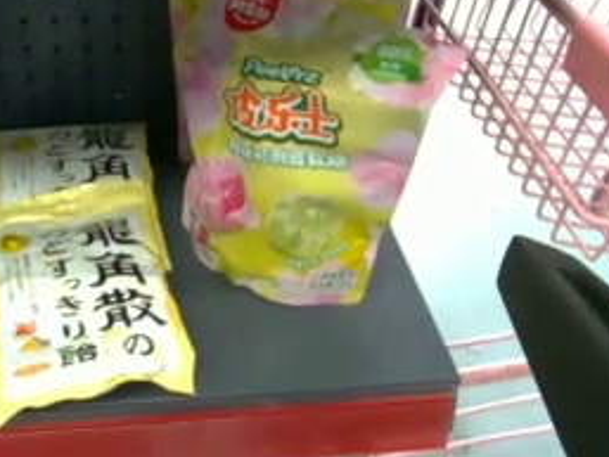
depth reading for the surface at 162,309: 0.477 m
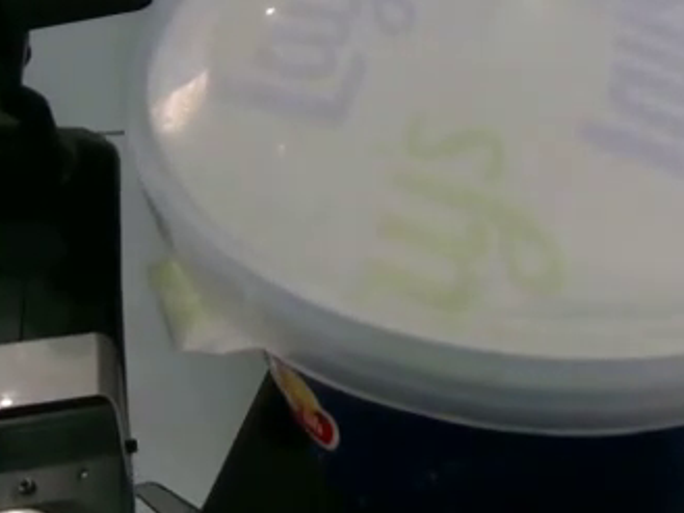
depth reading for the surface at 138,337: 1.385 m
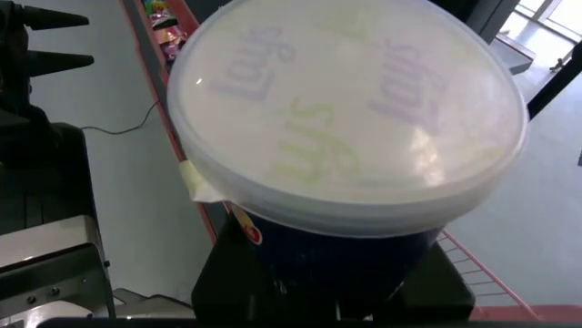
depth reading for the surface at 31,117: 0.420 m
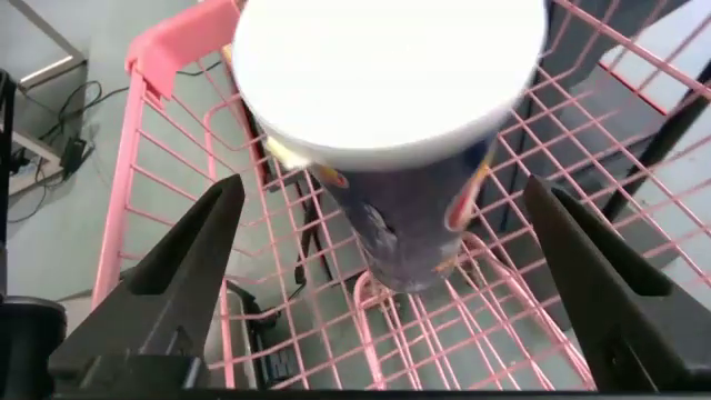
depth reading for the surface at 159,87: 0.246 m
